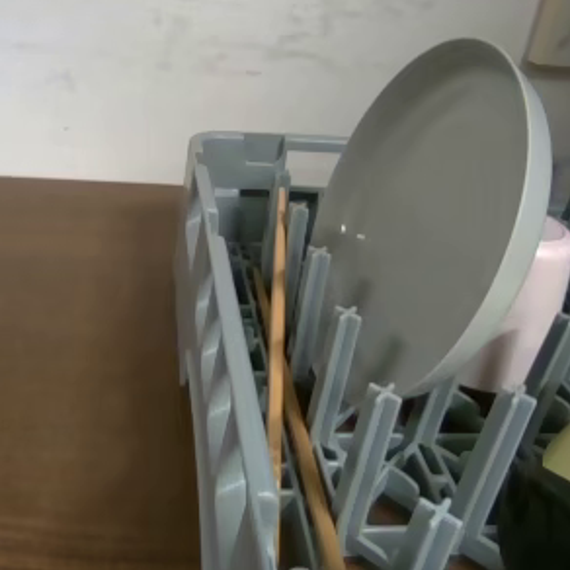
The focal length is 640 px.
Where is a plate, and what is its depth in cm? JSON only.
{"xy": [430, 215], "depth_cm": 32.2}
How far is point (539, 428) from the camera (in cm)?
33.3
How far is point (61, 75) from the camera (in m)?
0.570
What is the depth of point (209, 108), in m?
0.588
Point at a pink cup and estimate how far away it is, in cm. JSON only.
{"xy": [496, 369], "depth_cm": 33.8}
